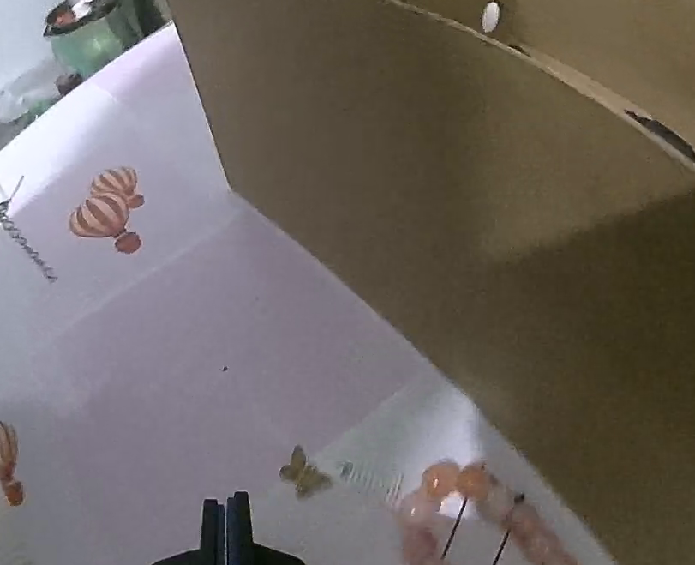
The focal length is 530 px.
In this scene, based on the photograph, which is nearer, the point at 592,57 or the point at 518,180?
the point at 518,180

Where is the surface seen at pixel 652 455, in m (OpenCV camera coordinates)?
(0.066, 0.031, 0.093)

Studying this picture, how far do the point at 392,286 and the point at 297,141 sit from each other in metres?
0.050

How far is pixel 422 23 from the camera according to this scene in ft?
0.264

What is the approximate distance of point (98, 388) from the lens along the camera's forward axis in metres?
0.164

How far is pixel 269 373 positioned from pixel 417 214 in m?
0.076

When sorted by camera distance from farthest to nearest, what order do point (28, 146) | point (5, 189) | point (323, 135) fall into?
point (28, 146) → point (5, 189) → point (323, 135)

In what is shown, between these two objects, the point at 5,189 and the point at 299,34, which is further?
the point at 5,189

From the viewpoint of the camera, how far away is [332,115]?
122 millimetres

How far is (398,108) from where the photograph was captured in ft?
0.334

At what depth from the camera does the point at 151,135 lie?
250 millimetres

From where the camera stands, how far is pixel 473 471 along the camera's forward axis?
0.145m

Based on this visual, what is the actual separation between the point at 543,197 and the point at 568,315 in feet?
0.082

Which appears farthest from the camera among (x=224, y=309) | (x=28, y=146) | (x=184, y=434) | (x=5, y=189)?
(x=28, y=146)

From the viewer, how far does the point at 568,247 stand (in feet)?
0.285

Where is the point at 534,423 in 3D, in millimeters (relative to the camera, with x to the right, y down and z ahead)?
(51, 34, 131)

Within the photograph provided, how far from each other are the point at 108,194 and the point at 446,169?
0.586ft

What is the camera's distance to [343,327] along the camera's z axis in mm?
176

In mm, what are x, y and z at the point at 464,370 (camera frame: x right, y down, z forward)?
(34, 24, 150)

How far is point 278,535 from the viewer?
13.4cm

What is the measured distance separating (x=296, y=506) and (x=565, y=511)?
0.264ft

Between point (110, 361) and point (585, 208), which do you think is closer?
point (585, 208)

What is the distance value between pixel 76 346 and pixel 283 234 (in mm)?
89
